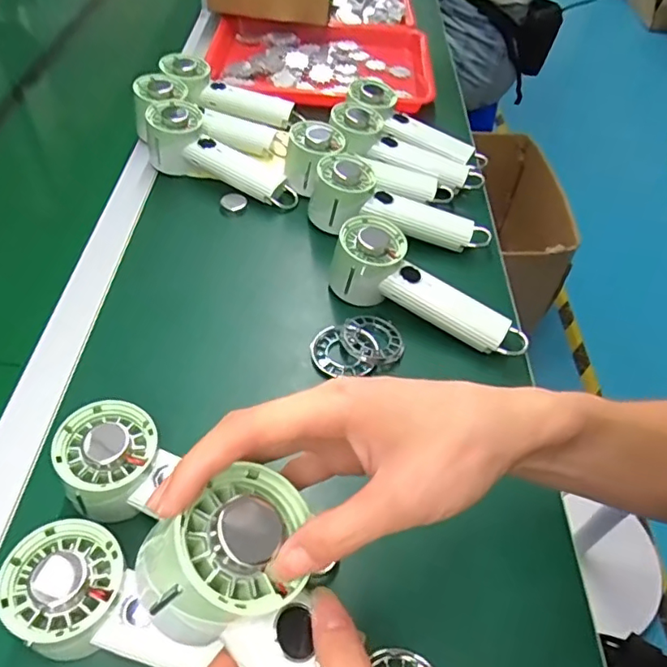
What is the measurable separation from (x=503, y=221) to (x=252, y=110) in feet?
3.768

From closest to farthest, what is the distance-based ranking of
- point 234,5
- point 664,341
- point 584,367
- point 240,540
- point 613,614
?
point 240,540 → point 234,5 → point 613,614 → point 584,367 → point 664,341

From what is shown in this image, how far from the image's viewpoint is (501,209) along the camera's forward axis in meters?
1.639

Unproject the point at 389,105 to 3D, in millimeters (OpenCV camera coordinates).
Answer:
(68, -280, 676)

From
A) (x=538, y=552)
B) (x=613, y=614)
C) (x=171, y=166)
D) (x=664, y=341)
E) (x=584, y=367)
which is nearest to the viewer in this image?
(x=538, y=552)

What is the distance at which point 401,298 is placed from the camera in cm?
50.7

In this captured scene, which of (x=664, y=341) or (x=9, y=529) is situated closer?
(x=9, y=529)

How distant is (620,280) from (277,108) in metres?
1.300

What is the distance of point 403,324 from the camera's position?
50.8 cm

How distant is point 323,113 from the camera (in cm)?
75.2

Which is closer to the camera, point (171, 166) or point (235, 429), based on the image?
point (235, 429)

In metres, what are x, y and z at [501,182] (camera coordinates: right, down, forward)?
(0.472, -0.424, 1.546)

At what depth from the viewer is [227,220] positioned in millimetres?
612

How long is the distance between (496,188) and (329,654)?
1519 millimetres

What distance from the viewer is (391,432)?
0.732 ft

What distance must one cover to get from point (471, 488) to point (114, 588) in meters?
0.213

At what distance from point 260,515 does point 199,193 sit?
477 millimetres

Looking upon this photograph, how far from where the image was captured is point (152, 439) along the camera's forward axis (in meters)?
0.365

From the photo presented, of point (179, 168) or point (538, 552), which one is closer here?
point (538, 552)

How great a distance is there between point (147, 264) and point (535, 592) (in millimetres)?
465

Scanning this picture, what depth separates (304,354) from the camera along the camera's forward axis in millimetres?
490

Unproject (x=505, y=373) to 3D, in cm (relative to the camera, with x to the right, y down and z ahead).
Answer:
(15.7, 3.6, 49.8)

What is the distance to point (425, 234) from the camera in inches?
22.78
